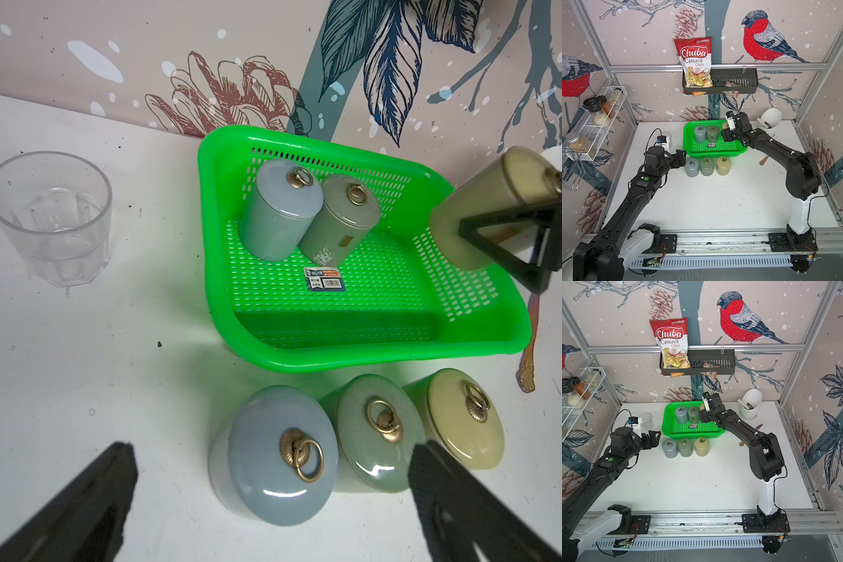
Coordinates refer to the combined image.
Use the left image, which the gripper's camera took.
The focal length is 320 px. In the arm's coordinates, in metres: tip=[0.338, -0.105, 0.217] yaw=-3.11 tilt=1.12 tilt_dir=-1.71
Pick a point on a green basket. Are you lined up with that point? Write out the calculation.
Green basket: pixel (366, 355)
Spot straight below the gripper: (186, 492)
Error right in the image ≈ 0.119 m
Error up in the image ≈ 0.086 m
Image right, in the arm's axes = (cos(yaw), sin(yaw)) = (cos(-3.11), sin(-3.11)) = (-1.000, -0.032)
Image up, in the arm's axes = (-sin(yaw), cos(yaw)) = (0.032, -1.000)
Move = error right × image right + error up × image up = 0.119 × (-1.000, -0.032) + 0.086 × (0.032, -1.000) = (-0.116, -0.090) m
New position = tip + move = (0.338, -0.105) + (-0.116, -0.090) = (0.222, -0.195) m
Length of the move = √((-0.116)² + (-0.090)²) = 0.147 m
Lined up (within 0.02 m)? 0.147 ≥ 0.02, so no
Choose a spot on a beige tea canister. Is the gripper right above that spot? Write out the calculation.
Beige tea canister: pixel (498, 195)
Spot straight below the gripper: (186, 492)
Error right in the image ≈ 0.198 m
Error up in the image ≈ 0.188 m
Image right, in the arm's axes = (cos(yaw), sin(yaw)) = (cos(-3.11), sin(-3.11)) = (-1.000, -0.032)
Image up, in the arm's axes = (-sin(yaw), cos(yaw)) = (0.032, -1.000)
Move = error right × image right + error up × image up = 0.198 × (-1.000, -0.032) + 0.188 × (0.032, -1.000) = (-0.192, -0.194) m
New position = tip + move = (0.338, -0.105) + (-0.192, -0.194) = (0.146, -0.299) m
Length of the move = √((-0.192)² + (-0.194)²) = 0.273 m
Lined up (within 0.02 m)? 0.273 ≥ 0.02, so no
